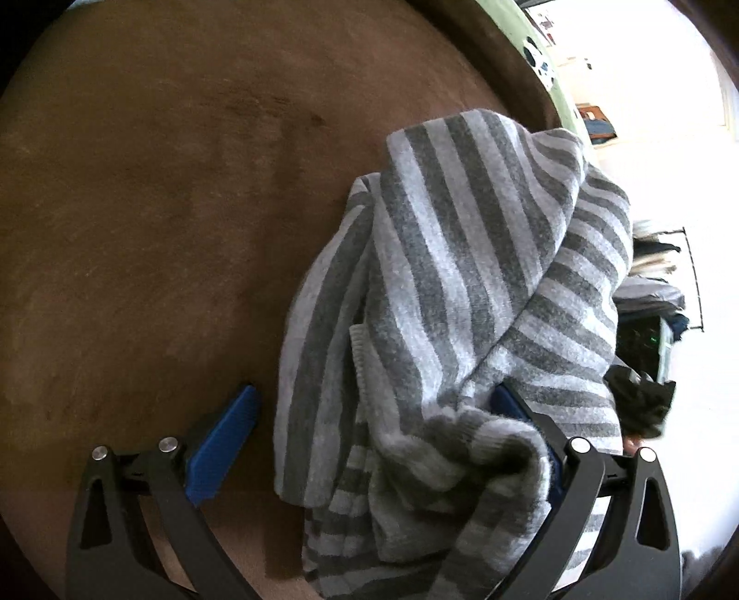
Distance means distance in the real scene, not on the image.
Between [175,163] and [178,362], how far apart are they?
87 mm

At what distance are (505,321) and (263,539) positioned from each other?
0.15 m

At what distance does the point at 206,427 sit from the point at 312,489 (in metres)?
0.05

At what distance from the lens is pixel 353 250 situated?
0.399 feet

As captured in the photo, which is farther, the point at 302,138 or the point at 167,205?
the point at 302,138

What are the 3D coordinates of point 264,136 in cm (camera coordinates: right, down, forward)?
(-5.5, -8.8, 12.0)

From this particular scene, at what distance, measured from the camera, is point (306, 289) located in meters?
0.12

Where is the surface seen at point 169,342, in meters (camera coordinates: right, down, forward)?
(-0.078, 0.014, 0.090)

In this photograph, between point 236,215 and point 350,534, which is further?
point 236,215

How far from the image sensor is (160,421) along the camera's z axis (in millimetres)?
81

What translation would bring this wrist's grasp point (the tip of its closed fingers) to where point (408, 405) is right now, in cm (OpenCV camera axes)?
(1.3, 0.0, -3.6)

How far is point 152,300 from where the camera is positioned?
0.283 feet

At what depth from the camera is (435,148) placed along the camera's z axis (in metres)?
0.12

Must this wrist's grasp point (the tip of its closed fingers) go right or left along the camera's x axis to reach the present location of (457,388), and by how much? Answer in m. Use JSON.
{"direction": "right", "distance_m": 0.036}

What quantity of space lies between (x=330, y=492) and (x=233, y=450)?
4.4cm

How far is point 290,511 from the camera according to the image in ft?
0.35

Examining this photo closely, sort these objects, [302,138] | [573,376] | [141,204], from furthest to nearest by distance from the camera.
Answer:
[302,138] > [573,376] > [141,204]

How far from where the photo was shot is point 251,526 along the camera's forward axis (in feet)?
0.30

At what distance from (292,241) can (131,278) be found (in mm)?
76

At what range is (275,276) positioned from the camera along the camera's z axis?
122 mm

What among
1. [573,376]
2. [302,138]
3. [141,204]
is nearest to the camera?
[141,204]

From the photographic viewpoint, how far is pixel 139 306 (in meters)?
0.08

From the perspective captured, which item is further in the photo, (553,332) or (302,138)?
(302,138)

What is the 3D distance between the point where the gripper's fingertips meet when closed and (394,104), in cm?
21.2

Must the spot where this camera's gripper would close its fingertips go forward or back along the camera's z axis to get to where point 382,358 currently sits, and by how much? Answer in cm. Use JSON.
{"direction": "back", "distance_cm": 3.2}

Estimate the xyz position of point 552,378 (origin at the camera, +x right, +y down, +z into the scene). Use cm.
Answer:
(8.4, 3.3, 10.9)

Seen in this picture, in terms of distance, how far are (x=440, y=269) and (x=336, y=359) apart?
5.4cm
